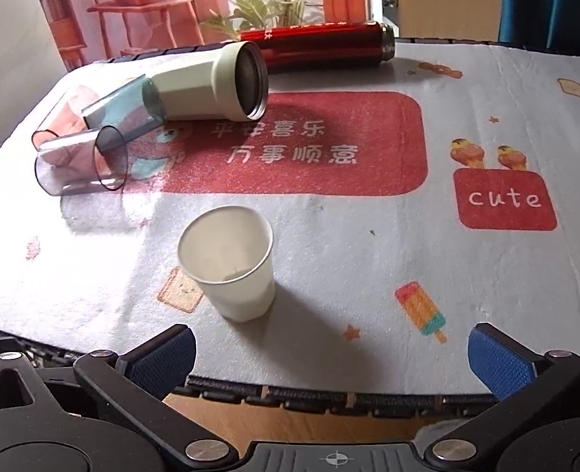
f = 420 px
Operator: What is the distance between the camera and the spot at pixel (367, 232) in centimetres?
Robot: 34.0 centimetres
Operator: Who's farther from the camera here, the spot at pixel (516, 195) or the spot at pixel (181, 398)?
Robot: the spot at pixel (516, 195)
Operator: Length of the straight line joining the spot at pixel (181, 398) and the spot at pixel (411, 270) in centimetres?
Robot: 19.5 centimetres
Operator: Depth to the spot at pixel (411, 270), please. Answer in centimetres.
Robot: 31.0 centimetres
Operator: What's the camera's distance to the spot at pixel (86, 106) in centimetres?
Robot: 46.3 centimetres
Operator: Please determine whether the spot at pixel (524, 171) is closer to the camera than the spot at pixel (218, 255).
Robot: no
